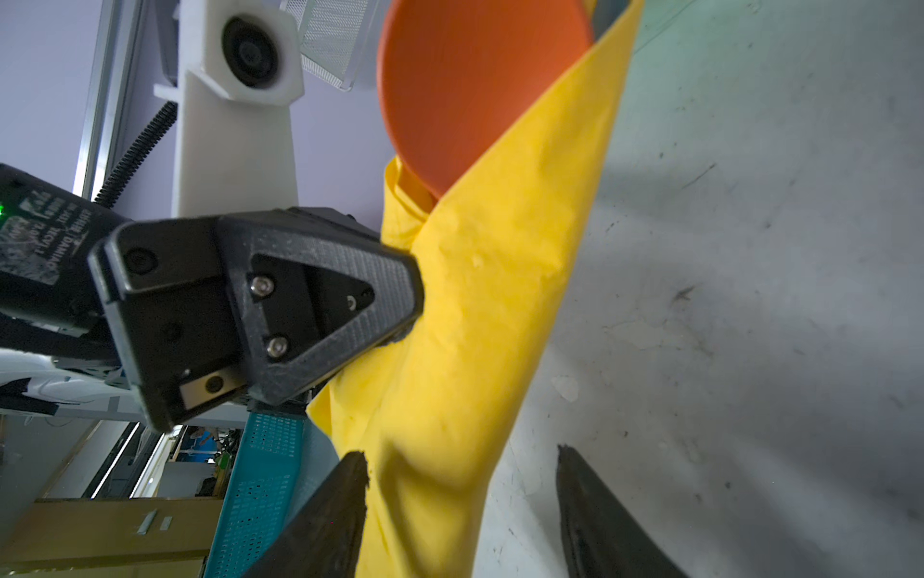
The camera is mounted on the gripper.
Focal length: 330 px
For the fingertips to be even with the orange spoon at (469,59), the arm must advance 0.9 cm.
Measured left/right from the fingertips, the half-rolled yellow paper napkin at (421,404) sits 0.8 cm to the left.
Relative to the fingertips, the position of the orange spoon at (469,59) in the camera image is higher.
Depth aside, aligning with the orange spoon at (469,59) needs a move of 0.4 cm to the right and 9.5 cm up.
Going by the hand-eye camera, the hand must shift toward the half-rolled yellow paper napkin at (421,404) up.
